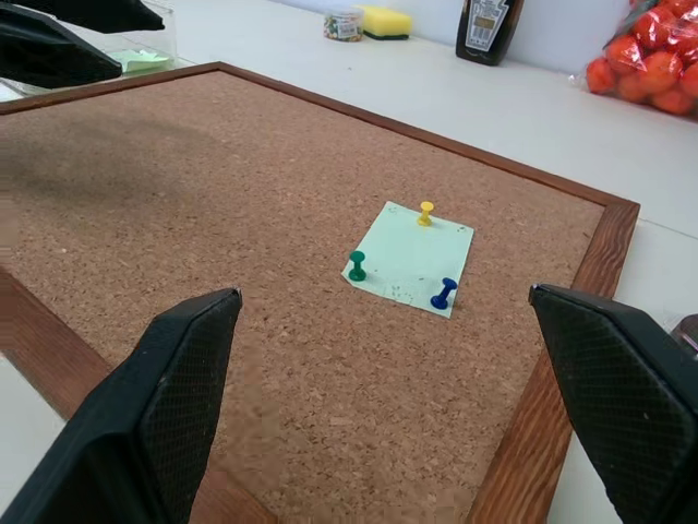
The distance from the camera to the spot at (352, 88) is 45 cm.
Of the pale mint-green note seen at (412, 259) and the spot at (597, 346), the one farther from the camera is the pale mint-green note seen at (412, 259).
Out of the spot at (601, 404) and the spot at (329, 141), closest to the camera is the spot at (601, 404).
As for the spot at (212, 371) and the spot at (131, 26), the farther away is the spot at (131, 26).
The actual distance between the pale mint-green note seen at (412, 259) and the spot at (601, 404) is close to 13 cm.
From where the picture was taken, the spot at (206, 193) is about 23 cm away.
